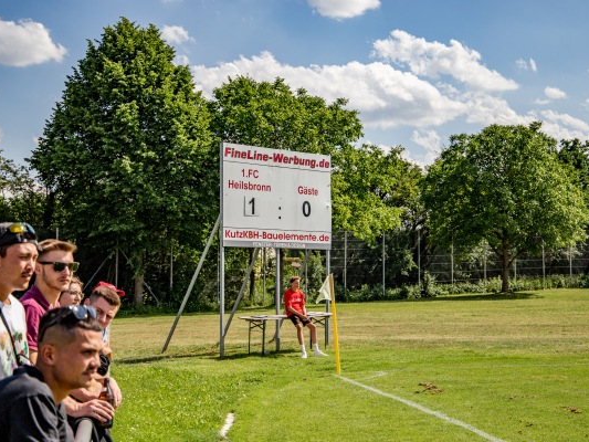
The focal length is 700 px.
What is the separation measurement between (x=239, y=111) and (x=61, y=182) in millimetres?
10624

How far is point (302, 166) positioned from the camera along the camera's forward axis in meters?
20.1

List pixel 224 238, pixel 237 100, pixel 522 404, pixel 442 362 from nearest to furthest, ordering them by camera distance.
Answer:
pixel 522 404, pixel 442 362, pixel 224 238, pixel 237 100

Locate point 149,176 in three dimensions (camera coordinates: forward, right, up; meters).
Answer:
(35.86, -7.38, 2.28)

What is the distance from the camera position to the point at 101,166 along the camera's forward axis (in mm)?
35904

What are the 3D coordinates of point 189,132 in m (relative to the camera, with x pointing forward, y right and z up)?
(37.83, -5.65, 4.79)

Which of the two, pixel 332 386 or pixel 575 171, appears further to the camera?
pixel 575 171

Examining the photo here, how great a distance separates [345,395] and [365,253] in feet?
122

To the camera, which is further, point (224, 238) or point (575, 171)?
point (575, 171)

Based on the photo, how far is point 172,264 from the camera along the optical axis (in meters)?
39.6

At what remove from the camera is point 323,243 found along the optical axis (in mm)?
20176

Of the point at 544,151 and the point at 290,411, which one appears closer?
the point at 290,411

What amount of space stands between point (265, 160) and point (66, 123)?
2033cm

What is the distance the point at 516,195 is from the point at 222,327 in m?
32.4

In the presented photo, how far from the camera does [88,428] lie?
14.1 feet

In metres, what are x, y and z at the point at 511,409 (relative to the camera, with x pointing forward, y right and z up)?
(9.58, 2.98, -2.59)

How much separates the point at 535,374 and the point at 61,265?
10.1 metres

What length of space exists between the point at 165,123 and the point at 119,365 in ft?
73.0

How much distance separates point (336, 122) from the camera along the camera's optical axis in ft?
133

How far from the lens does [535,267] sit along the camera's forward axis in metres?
53.9

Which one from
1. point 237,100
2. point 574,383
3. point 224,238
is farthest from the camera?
point 237,100

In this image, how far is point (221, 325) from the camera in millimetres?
18428

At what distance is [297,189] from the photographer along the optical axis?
783 inches
